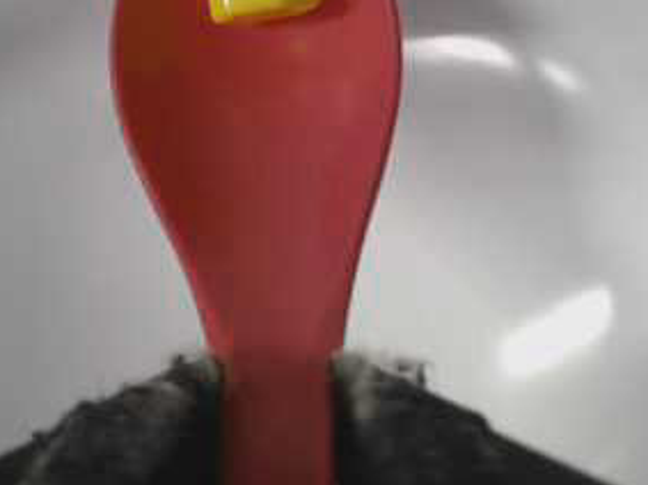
Operator: What's the distance to pixel [262, 401] from the camera position?
A. 12.3 inches
B. 6.5 inches
Robot: B.
Operator: Measured from the camera, is pixel [42, 401] farther than pixel [269, 424]?
A. No
B. Yes
Robot: B.
Operator: From where this photo was taken, how far away is pixel [383, 303]?
A. 16.6 inches
B. 8.9 inches
Robot: B.
Operator: How far does pixel [262, 401] sit from pixel [42, 401]?
A. 0.3 inches
B. 0.6 inches
C. 2.5 inches
D. 1.2 inches
Robot: C.
Operator: What's the camera depth reading for pixel [46, 204]?
A. 2.0 inches
B. 4.1 inches
C. 8.6 inches
D. 17.8 inches
Robot: C.
